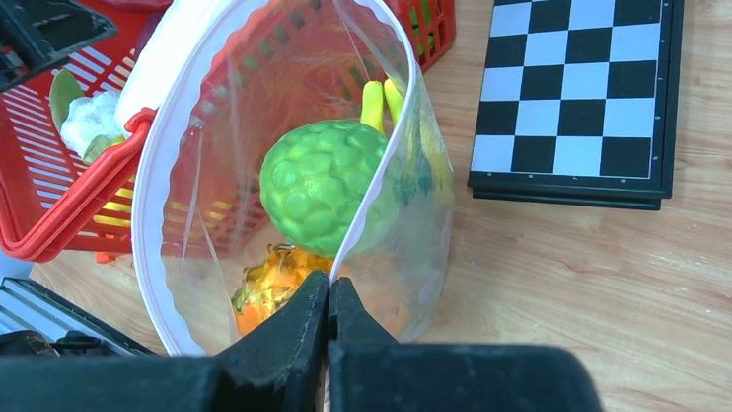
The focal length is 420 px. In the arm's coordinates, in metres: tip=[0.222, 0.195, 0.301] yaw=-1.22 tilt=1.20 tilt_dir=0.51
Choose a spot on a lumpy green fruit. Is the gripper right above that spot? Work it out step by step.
Lumpy green fruit: at (324, 158)
Spot straight below the gripper: (459, 328)
Error right in the image ≈ -0.014 m
Error up in the image ≈ 0.061 m
Image right, in the arm's axes = (cos(yaw), sin(yaw)) = (cos(-1.22), sin(-1.22)) = (0.344, -0.939)
Image up, in the arm's axes = (-sin(yaw), cos(yaw)) = (0.939, 0.344)
Move = error right · image right + error up · image up = -0.014 · (0.344, -0.939) + 0.061 · (0.939, 0.344) = (0.052, 0.034) m
Target = tip + move = (0.222, 0.195) + (0.052, 0.034) = (0.274, 0.229) m
Length of the move = √(0.052² + 0.034²) = 0.062 m
Lined up (within 0.02 m)? 0.062 ≥ 0.02, so no
